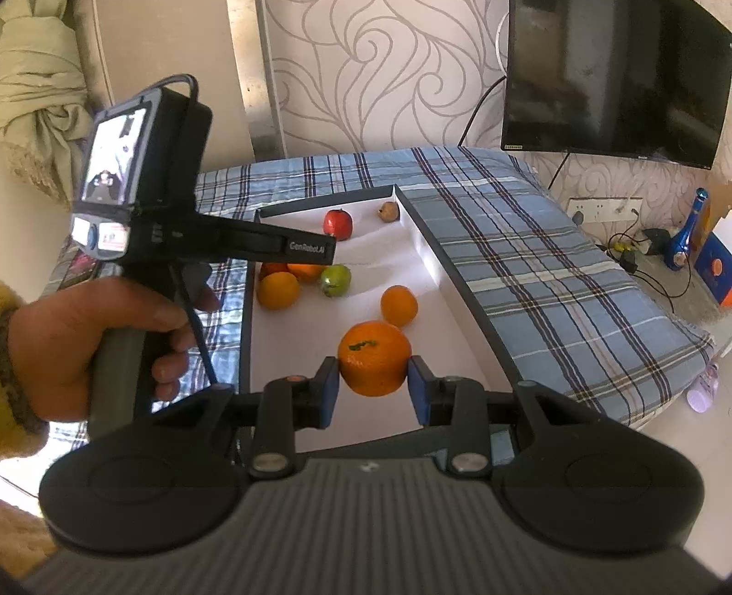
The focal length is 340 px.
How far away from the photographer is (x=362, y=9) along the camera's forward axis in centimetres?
46.5

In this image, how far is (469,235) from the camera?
0.380 meters

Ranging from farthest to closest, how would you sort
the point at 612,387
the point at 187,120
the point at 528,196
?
the point at 528,196
the point at 612,387
the point at 187,120

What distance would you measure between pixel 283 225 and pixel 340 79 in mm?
383

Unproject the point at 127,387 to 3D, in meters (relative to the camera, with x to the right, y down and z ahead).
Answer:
(-0.122, 0.048, 0.139)

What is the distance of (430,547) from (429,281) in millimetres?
292

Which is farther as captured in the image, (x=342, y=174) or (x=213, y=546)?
(x=342, y=174)

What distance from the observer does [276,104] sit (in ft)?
1.888

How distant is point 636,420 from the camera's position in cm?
19.4

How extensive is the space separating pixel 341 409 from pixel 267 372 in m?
0.068

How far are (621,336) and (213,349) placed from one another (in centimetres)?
37.2

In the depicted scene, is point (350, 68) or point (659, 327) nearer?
point (659, 327)

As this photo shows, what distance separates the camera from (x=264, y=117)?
549 millimetres

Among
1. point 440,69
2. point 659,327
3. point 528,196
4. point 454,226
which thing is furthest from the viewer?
point 440,69

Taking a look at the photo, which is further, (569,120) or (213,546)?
(569,120)

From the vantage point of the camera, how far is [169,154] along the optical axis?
116mm

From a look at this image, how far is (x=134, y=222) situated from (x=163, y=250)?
0.020 meters

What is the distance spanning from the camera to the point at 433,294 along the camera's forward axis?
0.309m

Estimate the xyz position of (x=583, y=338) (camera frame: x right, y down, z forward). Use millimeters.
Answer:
(191, 38, 255)

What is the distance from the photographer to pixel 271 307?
0.982 ft

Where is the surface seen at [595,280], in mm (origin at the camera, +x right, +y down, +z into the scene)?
(243, -15, 303)

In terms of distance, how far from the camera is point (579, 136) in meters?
0.593

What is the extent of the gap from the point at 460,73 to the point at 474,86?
0.044 m
